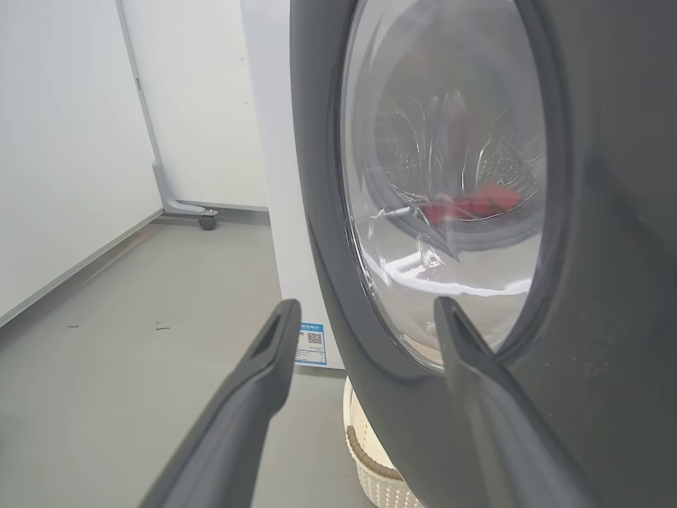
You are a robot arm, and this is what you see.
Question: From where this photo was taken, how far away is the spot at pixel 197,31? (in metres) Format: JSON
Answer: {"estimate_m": 0.880}

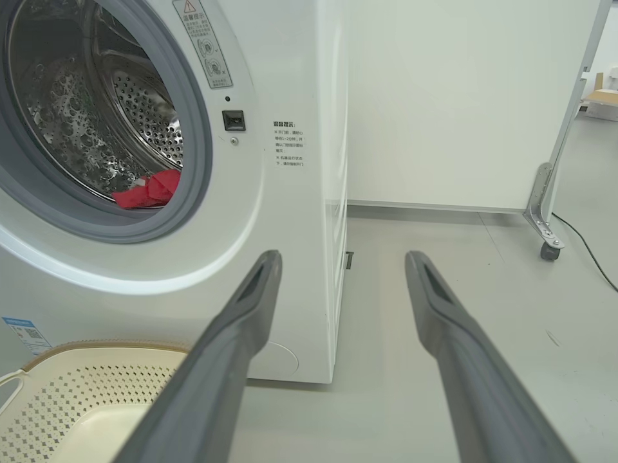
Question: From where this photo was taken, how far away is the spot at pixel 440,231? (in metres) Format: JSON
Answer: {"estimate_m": 0.963}

